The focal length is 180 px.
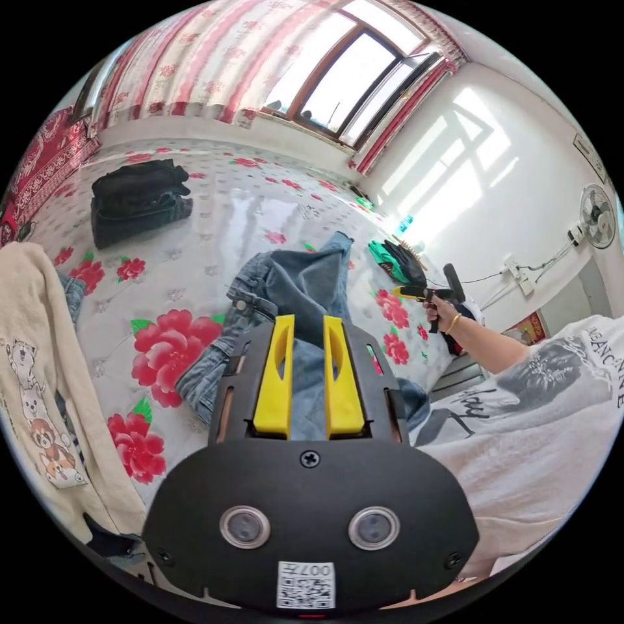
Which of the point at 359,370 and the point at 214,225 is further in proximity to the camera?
the point at 214,225

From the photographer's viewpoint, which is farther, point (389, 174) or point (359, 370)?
point (389, 174)

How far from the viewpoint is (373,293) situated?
0.71 meters

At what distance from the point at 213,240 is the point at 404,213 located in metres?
1.75

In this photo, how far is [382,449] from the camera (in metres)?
0.05

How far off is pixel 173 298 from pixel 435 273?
5.548ft

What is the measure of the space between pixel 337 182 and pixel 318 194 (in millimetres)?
828

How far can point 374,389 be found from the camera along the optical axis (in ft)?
0.24

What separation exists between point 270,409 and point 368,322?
1.867 feet

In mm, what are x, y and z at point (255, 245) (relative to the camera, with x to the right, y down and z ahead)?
(-185, -228, 538)

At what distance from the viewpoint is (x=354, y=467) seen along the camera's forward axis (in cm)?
4.3

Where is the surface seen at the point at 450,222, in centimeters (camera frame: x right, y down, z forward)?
(116.0, -80.2, 116.8)

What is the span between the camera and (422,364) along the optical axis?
646 mm

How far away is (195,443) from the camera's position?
0.22 meters

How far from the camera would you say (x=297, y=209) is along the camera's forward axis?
819 mm

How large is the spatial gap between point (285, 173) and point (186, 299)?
4.193ft

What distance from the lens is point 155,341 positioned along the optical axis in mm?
269

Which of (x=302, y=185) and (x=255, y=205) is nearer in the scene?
(x=255, y=205)

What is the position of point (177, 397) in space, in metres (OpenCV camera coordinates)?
(-0.234, 0.138, 0.245)

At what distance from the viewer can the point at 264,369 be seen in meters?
0.08

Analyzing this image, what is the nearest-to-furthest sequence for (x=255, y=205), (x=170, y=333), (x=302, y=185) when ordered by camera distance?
(x=170, y=333)
(x=255, y=205)
(x=302, y=185)

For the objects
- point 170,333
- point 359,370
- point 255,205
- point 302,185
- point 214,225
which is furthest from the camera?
point 302,185

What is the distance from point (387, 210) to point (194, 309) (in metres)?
1.97
